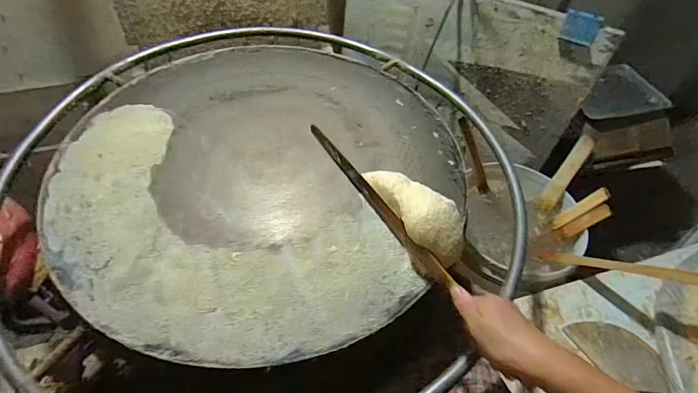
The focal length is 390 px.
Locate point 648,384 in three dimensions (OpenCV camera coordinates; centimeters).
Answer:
(47.5, 29.8, 61.6)

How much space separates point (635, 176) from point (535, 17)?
88.6cm

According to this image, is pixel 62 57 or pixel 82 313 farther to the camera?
pixel 62 57

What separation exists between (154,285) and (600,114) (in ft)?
4.915

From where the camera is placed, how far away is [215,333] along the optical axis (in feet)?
1.498

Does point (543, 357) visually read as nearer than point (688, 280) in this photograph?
Yes

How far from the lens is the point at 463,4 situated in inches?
34.16

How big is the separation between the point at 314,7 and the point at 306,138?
52.3 centimetres

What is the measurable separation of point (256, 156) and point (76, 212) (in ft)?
0.857

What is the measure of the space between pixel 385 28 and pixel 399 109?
35.5cm

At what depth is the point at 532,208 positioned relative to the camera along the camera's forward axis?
2.862ft

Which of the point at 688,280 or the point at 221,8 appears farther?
the point at 221,8

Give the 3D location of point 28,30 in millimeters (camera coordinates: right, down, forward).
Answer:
(-706, -365, 857)

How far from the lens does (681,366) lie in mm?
613

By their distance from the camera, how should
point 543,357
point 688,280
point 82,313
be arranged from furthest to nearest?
point 688,280 > point 82,313 > point 543,357

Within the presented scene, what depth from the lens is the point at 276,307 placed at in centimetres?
47.8

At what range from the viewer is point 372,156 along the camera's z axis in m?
0.645

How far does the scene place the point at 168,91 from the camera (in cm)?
71.8

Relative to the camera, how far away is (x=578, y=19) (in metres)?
0.791

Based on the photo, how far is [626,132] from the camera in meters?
1.349

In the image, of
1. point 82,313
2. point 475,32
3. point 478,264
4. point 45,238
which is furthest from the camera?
point 475,32

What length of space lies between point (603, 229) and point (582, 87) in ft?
3.023

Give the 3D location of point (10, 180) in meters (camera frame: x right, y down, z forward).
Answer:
(-0.537, -0.026, 0.615)
